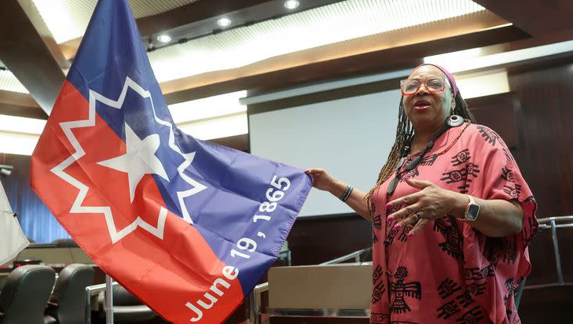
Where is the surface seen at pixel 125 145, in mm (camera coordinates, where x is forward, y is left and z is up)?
(1561, 533, 56)

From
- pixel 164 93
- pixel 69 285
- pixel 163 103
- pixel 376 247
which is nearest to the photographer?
pixel 376 247

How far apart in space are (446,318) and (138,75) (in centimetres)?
124

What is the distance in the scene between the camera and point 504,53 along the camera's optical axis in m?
5.57

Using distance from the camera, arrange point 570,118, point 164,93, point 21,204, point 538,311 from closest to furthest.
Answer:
point 538,311, point 570,118, point 164,93, point 21,204

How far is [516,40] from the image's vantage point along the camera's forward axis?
509 centimetres

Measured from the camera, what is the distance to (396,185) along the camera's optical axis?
4.10 feet

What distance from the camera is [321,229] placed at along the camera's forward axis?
6.40 m

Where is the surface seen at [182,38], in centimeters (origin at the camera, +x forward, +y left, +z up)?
(526, 115, 137)

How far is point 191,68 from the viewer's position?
6.46 metres

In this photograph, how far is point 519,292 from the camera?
1242 mm

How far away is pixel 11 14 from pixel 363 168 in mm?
4177

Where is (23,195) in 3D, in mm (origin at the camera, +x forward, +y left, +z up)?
(8381, 4703, -597)

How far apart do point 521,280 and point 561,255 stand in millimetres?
5102

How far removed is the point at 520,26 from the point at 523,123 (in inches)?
60.0

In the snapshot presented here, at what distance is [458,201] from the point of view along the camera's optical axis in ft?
3.24

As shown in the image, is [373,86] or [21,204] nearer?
[373,86]

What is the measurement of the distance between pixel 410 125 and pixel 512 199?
545 millimetres

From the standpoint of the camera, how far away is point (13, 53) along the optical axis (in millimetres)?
5106

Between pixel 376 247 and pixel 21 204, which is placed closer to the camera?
pixel 376 247

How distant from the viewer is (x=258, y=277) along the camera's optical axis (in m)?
1.42

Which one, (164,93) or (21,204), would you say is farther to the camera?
(21,204)

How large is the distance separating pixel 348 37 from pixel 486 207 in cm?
500
